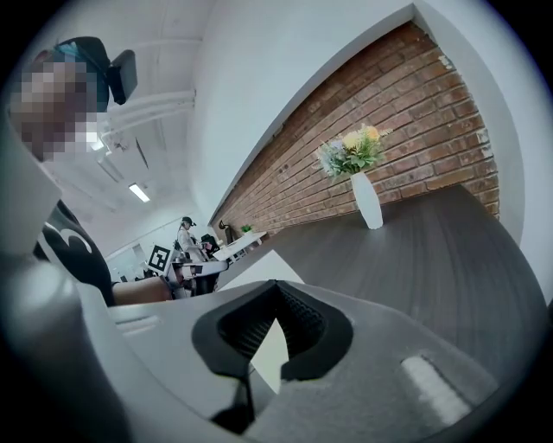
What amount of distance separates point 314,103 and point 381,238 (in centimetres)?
70.5

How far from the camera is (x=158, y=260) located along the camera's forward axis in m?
0.223

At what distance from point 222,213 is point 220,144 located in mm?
1615

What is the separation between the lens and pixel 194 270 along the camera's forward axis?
0.835ft

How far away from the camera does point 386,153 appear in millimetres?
435

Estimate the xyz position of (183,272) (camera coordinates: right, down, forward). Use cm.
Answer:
(-21.2, 12.4, 24.5)

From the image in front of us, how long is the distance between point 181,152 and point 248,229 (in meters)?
2.573

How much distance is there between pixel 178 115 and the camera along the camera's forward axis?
1.480 metres

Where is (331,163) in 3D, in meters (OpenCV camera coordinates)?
(0.180, -0.182, 0.405)

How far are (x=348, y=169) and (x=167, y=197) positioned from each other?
515.2 centimetres

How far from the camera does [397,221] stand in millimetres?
355

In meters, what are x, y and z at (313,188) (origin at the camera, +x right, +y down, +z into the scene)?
(0.225, -0.189, 0.804)

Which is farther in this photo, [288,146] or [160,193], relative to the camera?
[160,193]

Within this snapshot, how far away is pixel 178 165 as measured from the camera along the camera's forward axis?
2710 mm

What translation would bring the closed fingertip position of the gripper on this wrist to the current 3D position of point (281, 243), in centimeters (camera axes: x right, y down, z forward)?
(2.9, 10.9, 70.8)

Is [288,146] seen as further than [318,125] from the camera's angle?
Yes

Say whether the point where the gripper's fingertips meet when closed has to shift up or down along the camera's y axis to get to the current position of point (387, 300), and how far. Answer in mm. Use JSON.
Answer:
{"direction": "down", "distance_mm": 96}

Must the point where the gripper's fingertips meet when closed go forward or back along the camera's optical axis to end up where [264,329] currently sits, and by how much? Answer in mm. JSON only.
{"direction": "back", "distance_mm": 29}

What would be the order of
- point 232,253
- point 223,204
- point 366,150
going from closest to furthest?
point 366,150, point 232,253, point 223,204

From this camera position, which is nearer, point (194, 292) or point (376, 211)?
point (194, 292)

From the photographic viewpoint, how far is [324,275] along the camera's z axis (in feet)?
1.118

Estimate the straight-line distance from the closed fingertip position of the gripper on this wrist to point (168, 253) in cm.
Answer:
27.0

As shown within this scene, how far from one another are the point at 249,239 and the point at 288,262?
3.312 ft

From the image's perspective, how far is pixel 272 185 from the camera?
3.535 feet

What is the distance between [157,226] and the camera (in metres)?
3.379

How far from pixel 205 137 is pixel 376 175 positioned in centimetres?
181.2

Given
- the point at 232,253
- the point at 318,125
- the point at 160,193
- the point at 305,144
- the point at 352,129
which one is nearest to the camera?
the point at 352,129
